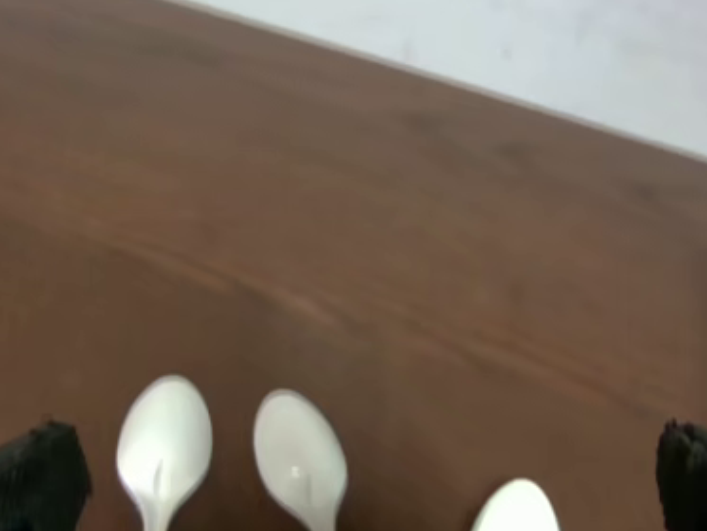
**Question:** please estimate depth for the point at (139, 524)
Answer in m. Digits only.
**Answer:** 0.238

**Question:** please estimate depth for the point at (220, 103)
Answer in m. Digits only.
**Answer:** 0.474

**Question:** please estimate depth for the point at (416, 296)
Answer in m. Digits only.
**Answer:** 0.362

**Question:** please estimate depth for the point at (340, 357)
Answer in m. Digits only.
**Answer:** 0.317

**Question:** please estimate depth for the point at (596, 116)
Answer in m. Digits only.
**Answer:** 0.574

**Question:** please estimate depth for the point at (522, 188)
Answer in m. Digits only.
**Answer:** 0.474

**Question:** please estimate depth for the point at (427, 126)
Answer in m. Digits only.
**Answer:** 0.514

